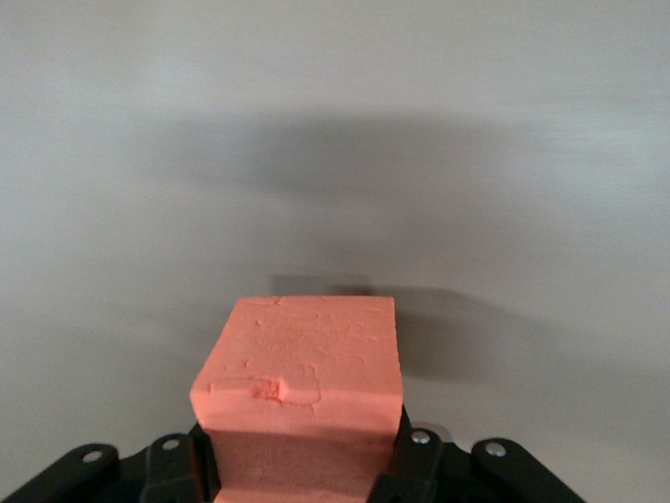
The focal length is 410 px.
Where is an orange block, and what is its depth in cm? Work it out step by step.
Location: (296, 392)
Edges: (192, 399), (401, 399)
Size in pixels = 401 - 192 = 209 px
Actual size ≈ 5.9 cm
Depth = focal length · actual size / size in pixels = 410 · 5.9 / 209 = 11.6 cm
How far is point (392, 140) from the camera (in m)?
0.174
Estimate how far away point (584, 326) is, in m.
0.167
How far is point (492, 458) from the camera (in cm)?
10.3
